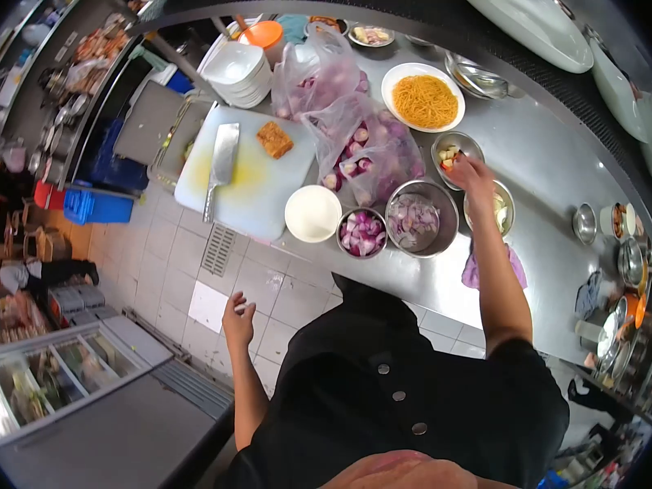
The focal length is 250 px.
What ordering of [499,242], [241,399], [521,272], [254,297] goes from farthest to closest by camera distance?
[254,297]
[521,272]
[241,399]
[499,242]

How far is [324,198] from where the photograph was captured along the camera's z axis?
2.139ft

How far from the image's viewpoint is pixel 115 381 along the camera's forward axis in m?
0.954

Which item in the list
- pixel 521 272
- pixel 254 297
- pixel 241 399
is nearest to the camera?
pixel 241 399

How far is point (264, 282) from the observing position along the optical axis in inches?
64.18

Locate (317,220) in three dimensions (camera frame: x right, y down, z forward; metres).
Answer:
(-0.022, -0.061, 0.649)

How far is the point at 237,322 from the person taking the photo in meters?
0.512

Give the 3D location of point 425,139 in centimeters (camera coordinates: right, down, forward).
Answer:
(28.3, -29.6, 62.3)

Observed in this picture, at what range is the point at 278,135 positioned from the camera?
1.996 ft

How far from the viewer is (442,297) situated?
0.790 m

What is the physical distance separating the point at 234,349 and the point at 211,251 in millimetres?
1369

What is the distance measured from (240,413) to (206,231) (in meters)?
1.525

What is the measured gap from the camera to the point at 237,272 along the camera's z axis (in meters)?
1.646

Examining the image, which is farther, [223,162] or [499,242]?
[223,162]

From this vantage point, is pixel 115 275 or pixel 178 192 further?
pixel 115 275

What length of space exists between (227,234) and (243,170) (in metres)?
1.104

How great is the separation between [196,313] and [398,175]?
173.5 centimetres

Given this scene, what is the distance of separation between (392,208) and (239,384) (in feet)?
1.887

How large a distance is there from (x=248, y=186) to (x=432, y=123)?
0.554 meters

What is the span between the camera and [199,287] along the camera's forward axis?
167.7 centimetres

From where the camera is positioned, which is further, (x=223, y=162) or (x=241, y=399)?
(x=223, y=162)

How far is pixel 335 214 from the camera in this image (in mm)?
662

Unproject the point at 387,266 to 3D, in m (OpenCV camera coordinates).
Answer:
(0.166, 0.060, 0.667)
